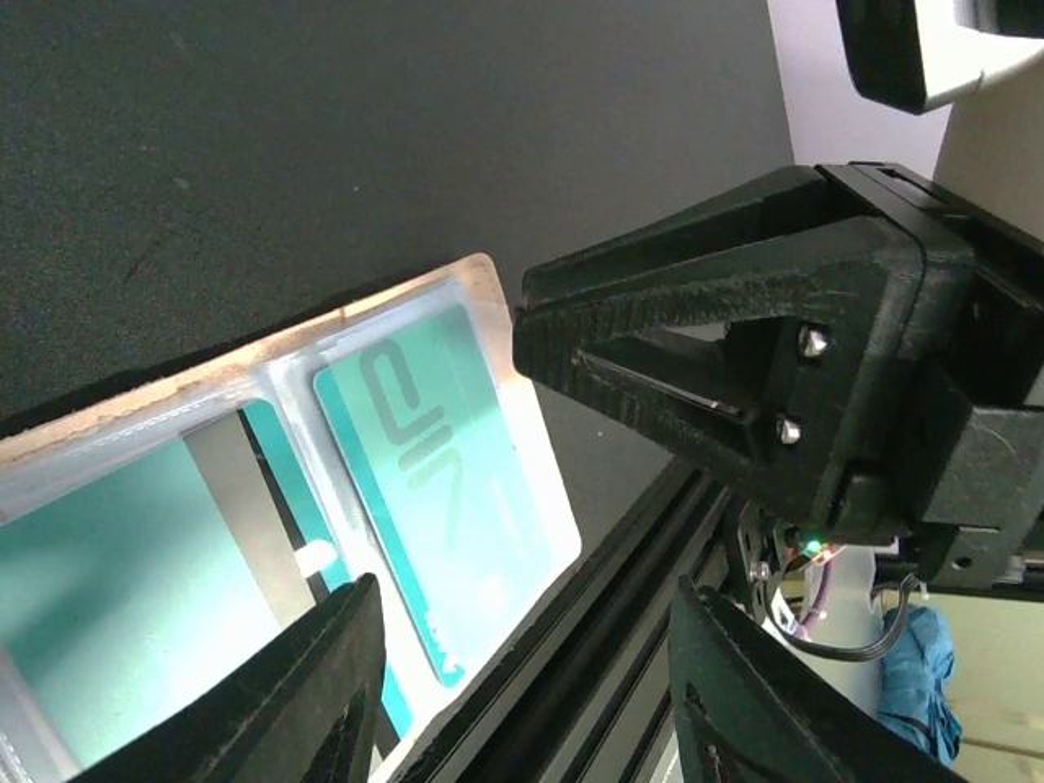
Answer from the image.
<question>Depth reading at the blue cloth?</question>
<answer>66.5 cm</answer>
